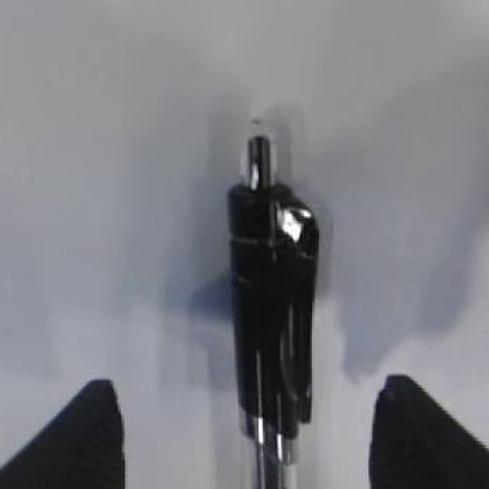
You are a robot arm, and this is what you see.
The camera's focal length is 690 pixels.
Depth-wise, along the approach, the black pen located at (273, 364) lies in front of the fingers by 0.006 metres.
